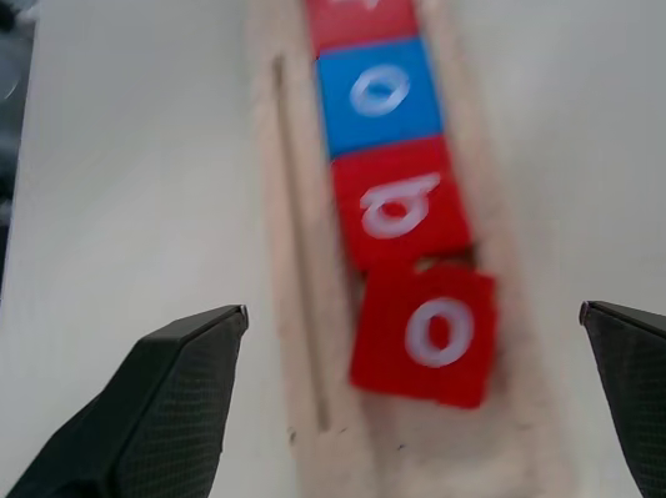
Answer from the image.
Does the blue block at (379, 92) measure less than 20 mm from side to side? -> No
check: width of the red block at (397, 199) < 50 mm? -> Yes
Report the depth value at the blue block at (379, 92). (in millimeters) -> 140 mm
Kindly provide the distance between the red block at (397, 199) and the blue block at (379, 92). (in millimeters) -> 34 mm
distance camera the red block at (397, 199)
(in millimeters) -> 128 mm
